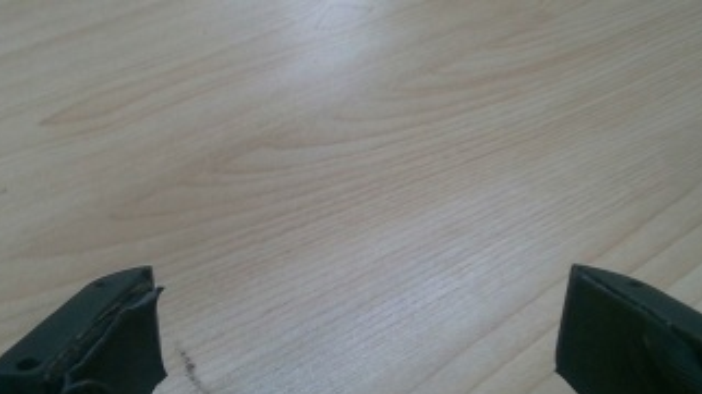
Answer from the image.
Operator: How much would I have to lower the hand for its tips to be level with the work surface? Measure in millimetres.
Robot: 40 mm
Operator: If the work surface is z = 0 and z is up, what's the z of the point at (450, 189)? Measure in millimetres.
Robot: 0 mm
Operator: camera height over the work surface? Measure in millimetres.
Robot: 144 mm
